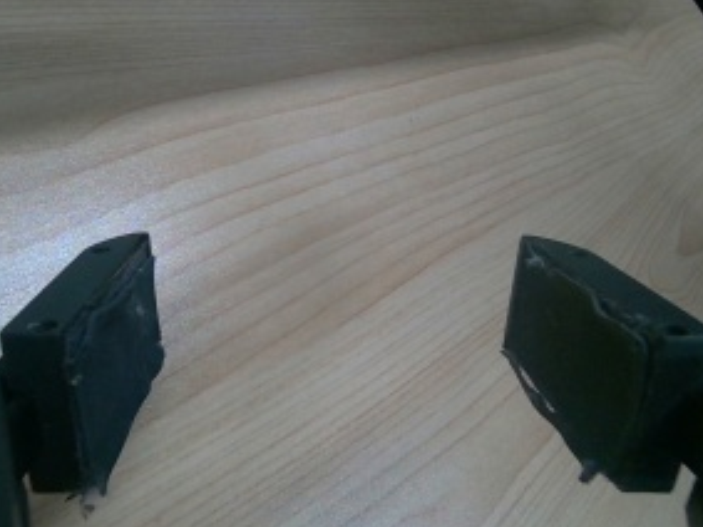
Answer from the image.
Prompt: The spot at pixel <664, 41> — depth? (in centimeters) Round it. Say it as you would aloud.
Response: forty-one centimetres

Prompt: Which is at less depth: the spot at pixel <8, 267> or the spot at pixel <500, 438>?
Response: the spot at pixel <8, 267>

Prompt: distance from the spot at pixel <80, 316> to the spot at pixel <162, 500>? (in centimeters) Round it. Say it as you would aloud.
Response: five centimetres

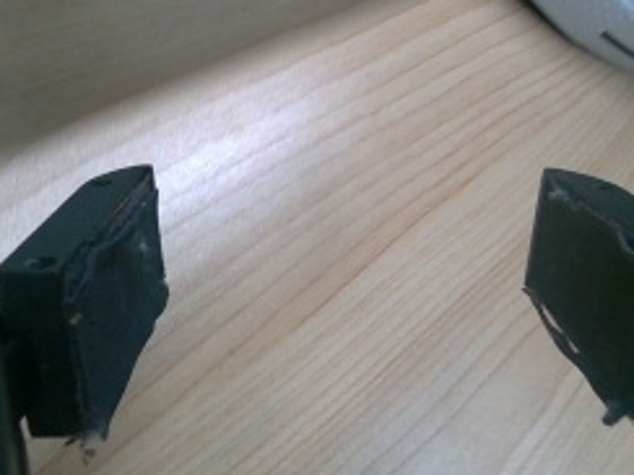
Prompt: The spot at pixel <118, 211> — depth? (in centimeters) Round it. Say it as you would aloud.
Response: eight centimetres

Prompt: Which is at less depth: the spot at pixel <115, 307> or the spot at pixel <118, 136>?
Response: the spot at pixel <115, 307>

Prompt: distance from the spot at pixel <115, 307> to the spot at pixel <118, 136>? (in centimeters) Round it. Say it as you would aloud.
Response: eight centimetres

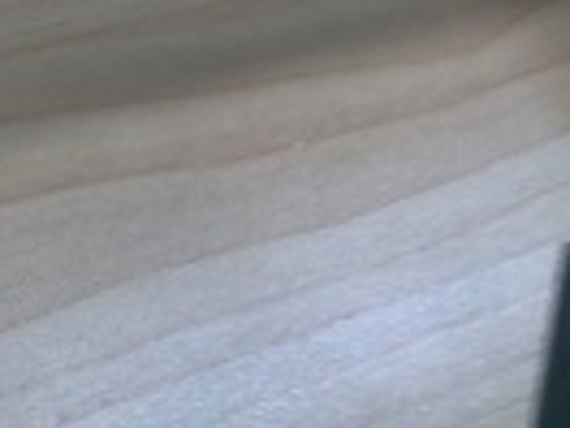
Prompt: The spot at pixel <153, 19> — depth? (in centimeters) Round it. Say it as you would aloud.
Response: fifteen centimetres

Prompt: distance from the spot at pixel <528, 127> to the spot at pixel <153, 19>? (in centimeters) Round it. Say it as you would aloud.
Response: six centimetres

